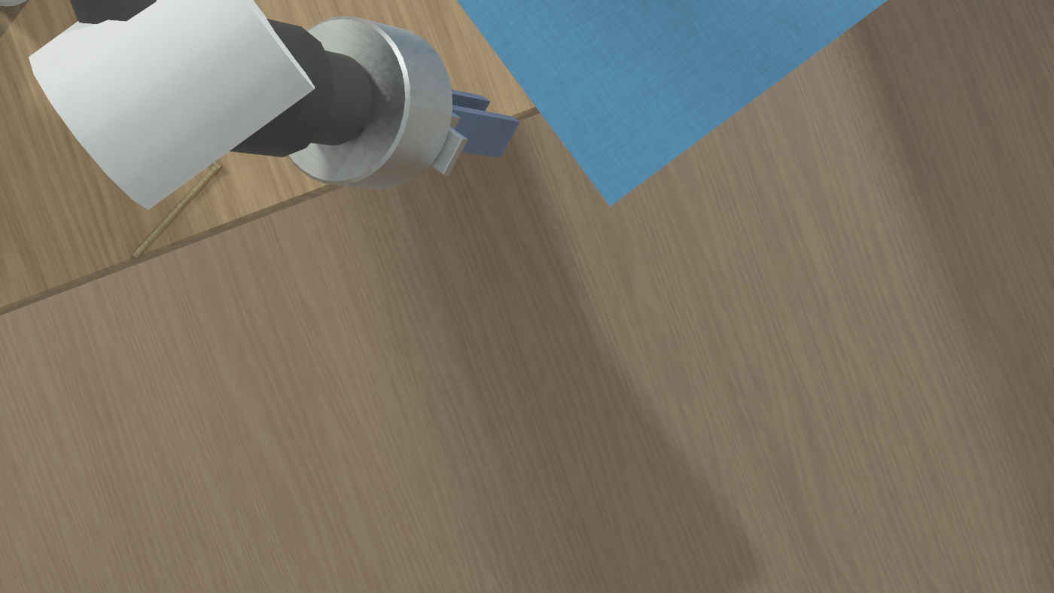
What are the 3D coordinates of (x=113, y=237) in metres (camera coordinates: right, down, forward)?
(-0.265, -0.038, 1.000)

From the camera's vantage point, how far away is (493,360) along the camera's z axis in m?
1.74

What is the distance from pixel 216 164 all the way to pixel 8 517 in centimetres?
89.5

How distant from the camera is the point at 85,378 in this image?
1736mm

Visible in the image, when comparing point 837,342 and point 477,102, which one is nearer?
point 477,102

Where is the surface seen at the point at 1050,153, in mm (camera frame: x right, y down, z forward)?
(581, -159, 1735)

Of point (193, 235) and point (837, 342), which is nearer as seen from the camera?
point (193, 235)

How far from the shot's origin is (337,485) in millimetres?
1737

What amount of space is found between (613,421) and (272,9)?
845 millimetres

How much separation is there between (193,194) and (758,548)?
94.2 centimetres

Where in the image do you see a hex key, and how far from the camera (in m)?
(177,208), 0.996 m

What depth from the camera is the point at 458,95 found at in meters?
0.85

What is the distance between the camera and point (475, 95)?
0.88 metres

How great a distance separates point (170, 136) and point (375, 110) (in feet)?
0.46

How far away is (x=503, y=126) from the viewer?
2.821ft

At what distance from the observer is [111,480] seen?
5.698 ft

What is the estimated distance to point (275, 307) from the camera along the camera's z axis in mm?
1736

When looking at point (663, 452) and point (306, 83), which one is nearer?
point (306, 83)
